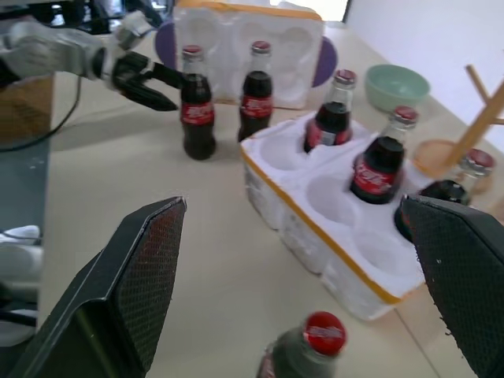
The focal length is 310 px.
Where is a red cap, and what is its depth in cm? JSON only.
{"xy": [324, 332], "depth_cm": 17.9}
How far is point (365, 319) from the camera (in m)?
0.344
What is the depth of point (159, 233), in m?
0.078
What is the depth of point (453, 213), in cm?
7.7
